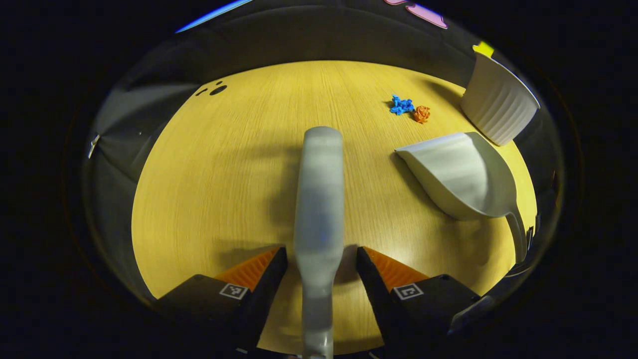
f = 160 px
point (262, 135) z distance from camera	20 centimetres
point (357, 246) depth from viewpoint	14 centimetres
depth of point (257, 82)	29 centimetres
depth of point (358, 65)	32 centimetres
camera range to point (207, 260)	13 centimetres
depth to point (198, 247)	14 centimetres
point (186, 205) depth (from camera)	16 centimetres
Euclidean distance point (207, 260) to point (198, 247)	2 centimetres
